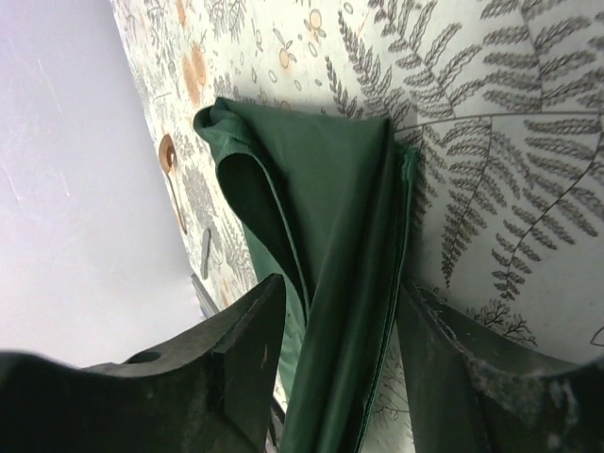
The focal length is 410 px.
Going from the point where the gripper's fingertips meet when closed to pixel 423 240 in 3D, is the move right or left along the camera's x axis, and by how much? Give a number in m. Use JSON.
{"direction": "right", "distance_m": 0.026}

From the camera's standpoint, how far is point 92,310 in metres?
0.79

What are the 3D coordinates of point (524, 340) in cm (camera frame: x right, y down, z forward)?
(6.0, 3.1, 10.5)

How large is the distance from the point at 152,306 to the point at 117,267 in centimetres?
10.8

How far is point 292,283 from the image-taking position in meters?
0.20

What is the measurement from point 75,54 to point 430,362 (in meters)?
0.74

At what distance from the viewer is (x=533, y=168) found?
0.285 feet

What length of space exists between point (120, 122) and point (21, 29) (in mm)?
170

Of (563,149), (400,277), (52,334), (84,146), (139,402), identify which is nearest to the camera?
(139,402)

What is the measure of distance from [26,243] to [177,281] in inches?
10.11

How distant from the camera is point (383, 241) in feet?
0.44

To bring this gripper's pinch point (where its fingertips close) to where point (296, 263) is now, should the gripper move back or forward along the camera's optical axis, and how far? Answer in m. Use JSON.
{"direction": "forward", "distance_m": 0.042}

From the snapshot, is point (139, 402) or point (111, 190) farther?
point (111, 190)

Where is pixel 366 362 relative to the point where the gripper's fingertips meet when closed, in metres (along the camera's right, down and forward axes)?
(0.010, 0.031, 0.002)

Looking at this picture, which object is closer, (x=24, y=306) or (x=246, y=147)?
(x=246, y=147)

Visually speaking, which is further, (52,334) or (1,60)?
(52,334)

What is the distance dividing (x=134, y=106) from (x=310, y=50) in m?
0.64

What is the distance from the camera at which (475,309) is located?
11.9 cm

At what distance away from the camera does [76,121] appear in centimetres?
68.4

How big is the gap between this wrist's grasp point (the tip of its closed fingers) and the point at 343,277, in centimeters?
1.0

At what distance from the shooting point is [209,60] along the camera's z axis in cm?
27.8

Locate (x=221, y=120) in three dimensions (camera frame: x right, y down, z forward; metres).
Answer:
(-0.042, -0.056, 0.221)

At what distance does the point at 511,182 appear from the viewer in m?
0.09

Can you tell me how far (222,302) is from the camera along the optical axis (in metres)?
0.58

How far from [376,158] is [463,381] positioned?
0.261 feet

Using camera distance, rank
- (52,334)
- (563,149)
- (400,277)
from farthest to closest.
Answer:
(52,334), (400,277), (563,149)

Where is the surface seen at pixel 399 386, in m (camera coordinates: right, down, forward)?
(0.042, 0.068, 0.170)
